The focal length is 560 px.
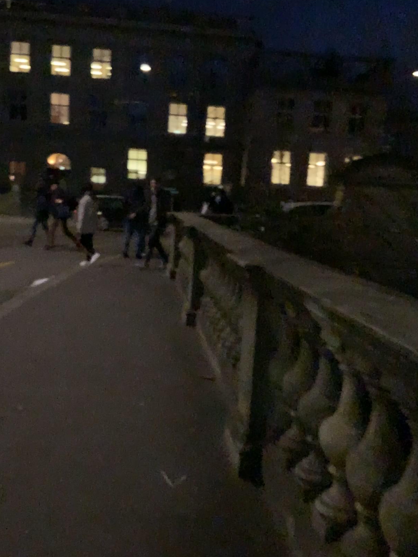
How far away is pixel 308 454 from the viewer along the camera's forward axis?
2.37 metres

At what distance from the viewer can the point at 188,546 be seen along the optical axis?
7.00ft

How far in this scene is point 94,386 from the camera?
3.80 meters

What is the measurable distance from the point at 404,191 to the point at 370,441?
953 mm

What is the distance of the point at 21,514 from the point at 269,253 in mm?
1647

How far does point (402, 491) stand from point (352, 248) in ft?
4.60

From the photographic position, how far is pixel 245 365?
3231 mm

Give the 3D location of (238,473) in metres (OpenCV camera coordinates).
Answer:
(0.14, 0.94, 2.71)

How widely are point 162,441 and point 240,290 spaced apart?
125 cm

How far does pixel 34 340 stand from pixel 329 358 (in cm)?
332

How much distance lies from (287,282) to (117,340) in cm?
294

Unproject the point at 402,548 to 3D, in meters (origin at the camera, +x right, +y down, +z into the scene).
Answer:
(0.49, 0.69, 1.42)

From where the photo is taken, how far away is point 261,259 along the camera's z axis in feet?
8.88

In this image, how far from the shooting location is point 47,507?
2331 mm

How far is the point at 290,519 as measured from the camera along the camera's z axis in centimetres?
223

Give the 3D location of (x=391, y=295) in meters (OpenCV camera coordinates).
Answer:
(0.57, 0.05, 1.75)

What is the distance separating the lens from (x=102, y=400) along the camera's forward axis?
357cm

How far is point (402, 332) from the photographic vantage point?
129 centimetres
